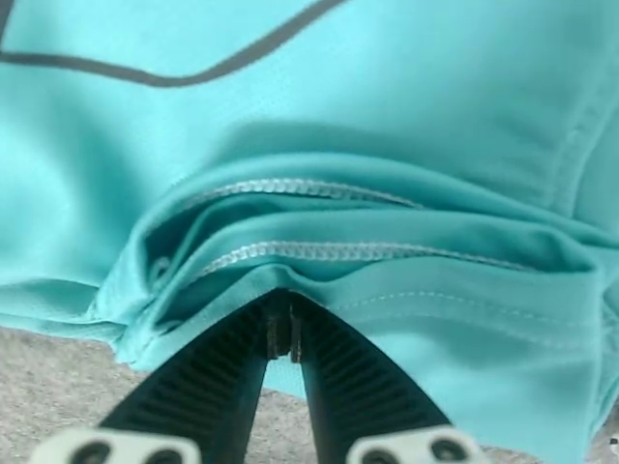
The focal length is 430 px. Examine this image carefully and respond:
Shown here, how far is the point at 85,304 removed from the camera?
0.132 m

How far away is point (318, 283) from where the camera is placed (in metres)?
0.123

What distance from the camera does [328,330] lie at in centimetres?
10.8

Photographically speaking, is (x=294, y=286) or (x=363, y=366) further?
(x=294, y=286)

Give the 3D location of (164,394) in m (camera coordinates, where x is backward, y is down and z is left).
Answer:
(-0.087, 0.032, 0.031)

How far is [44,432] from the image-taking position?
20.2cm

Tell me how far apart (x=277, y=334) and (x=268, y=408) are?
0.248 feet

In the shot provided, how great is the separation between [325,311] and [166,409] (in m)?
0.045

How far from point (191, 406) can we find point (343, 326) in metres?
0.040

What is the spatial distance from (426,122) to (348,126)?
1.8cm

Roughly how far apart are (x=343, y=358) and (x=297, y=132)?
54 mm

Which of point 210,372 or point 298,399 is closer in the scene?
point 210,372

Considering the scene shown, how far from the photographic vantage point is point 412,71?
0.095 metres

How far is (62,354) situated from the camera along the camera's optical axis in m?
0.162

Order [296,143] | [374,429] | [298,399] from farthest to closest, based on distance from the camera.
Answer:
[298,399]
[296,143]
[374,429]

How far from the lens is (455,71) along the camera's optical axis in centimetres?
9.5

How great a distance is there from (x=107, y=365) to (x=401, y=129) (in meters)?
0.138

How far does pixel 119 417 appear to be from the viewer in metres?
0.081

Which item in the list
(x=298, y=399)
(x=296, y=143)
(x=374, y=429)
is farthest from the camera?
(x=298, y=399)

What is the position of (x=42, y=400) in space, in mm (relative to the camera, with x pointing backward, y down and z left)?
(-184, 71, 117)

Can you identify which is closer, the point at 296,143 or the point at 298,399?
the point at 296,143

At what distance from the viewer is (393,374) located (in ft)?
0.307

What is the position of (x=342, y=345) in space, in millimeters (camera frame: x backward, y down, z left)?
(-103, 27, -6)
